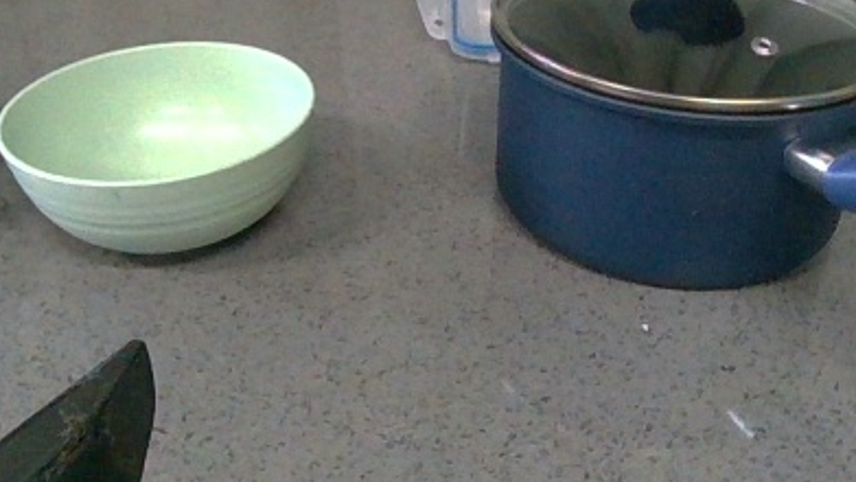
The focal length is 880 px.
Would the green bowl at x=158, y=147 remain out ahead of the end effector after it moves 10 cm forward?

Yes

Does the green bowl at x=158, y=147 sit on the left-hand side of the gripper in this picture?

Yes

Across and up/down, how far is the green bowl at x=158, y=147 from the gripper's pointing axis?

Left: 14.0 cm, down: 13.4 cm

